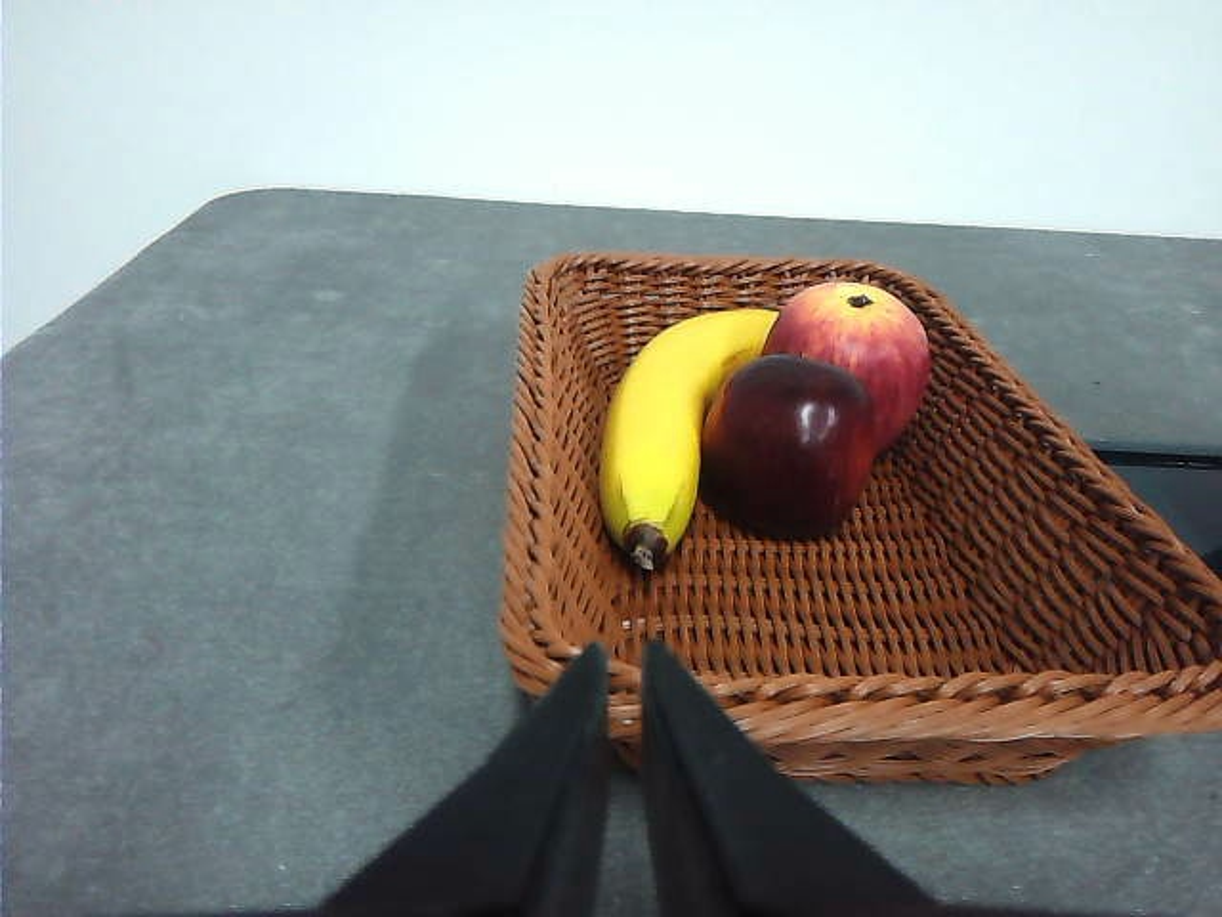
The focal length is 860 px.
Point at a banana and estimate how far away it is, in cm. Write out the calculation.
Pixel: (669, 386)
Opposite edges: (613, 399), (699, 436)
Apparent span = √((699 − 613)² + (436 − 399)²) = 94 px
True span ≈ 3.8 cm
Depth = focal length × true span ÷ apparent span = 860 × 3.8 ÷ 94 = 34.8 cm
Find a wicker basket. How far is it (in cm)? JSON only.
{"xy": [1003, 619], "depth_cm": 29.3}
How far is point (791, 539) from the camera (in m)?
0.327
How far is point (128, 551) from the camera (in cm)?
32.5
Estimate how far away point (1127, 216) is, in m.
0.746
